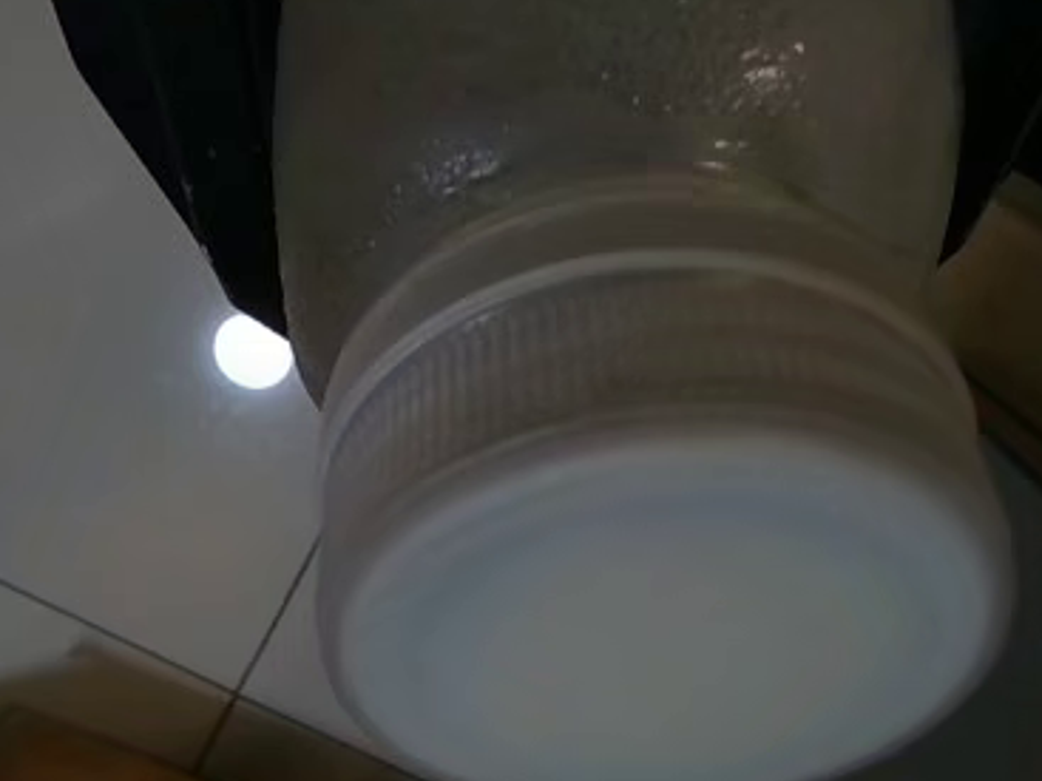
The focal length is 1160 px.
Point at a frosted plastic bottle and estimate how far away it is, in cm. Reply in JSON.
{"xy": [665, 546], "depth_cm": 6.0}
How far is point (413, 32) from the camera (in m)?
0.07
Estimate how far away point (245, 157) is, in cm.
7.6
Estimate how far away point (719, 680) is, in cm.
6.9
